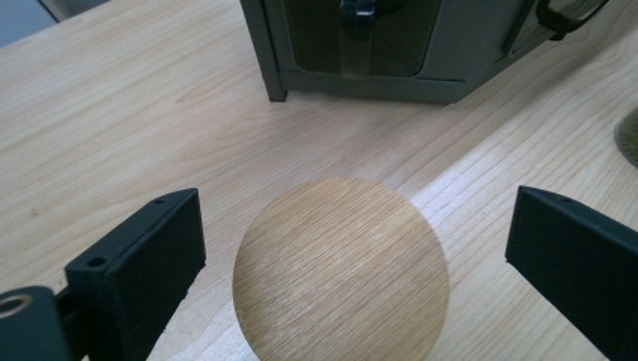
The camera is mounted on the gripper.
How far is the spot at pixel (313, 342) from the spot at pixel (62, 179)?
a. 10.1 centimetres b. 4.8 centimetres c. 21.4 centimetres
c

How far is the spot at pixel (536, 54) from the spot at pixel (423, 244)?
a. 51.8 centimetres b. 33.8 centimetres c. 79.3 centimetres d. 22.1 centimetres
d

How far is the spot at pixel (501, 254) from the spot at pixel (292, 292)?
a. 12.8 centimetres b. 6.1 centimetres
a

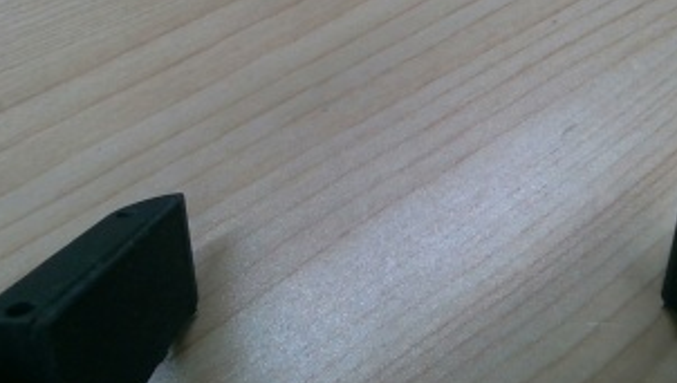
How far is the spot at pixel (252, 249) from the spot at pixel (366, 19)?
a. 8.0 centimetres b. 12.7 centimetres
a

How far is the spot at pixel (41, 319) from the spot at pixel (559, 352)?
a. 7.0 centimetres b. 3.6 centimetres c. 9.8 centimetres d. 5.0 centimetres
c

How far is the spot at pixel (413, 164) from the spot at pixel (601, 160)?
a. 5.1 centimetres b. 9.5 centimetres c. 2.7 centimetres
a

